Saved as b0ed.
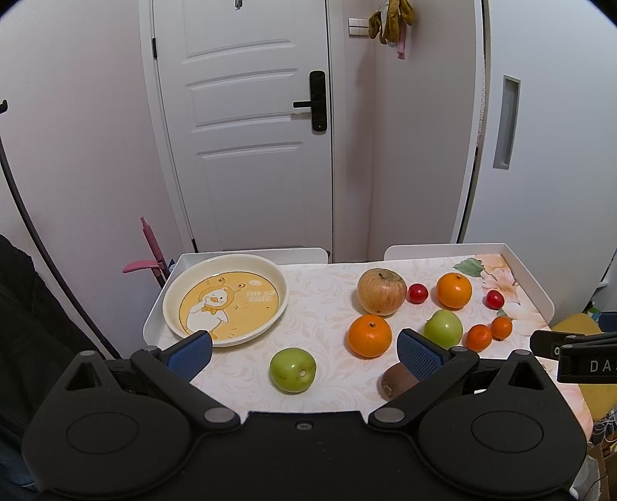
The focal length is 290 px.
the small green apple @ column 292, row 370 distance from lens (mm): 307
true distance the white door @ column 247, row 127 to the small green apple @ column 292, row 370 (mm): 1141
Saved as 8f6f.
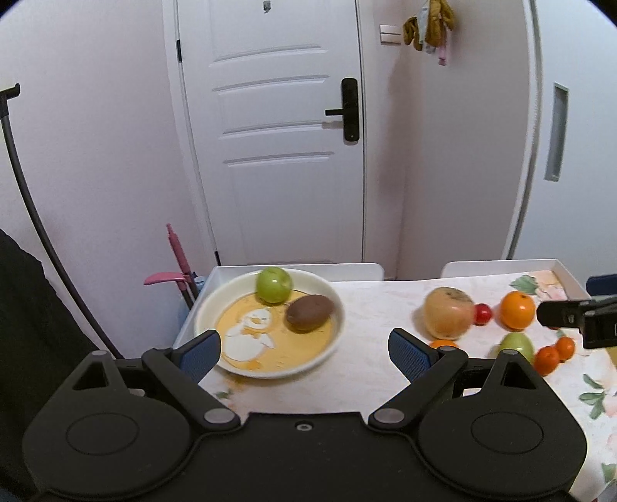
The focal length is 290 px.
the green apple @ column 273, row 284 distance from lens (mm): 401
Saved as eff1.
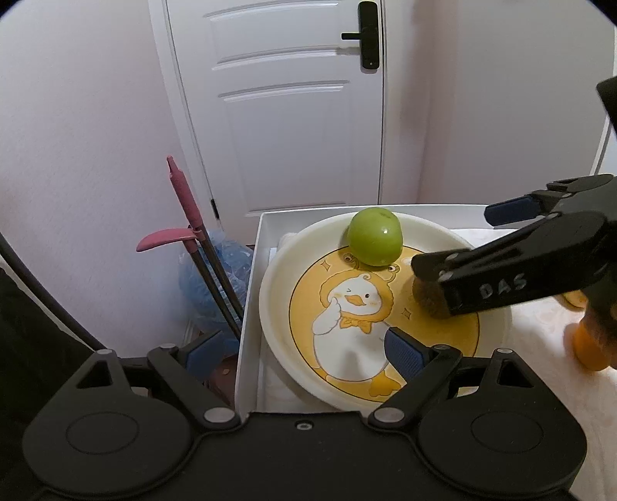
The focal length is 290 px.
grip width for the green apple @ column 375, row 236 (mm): 51
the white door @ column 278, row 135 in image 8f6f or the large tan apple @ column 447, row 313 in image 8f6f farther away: white door
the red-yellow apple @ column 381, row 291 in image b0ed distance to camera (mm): 386
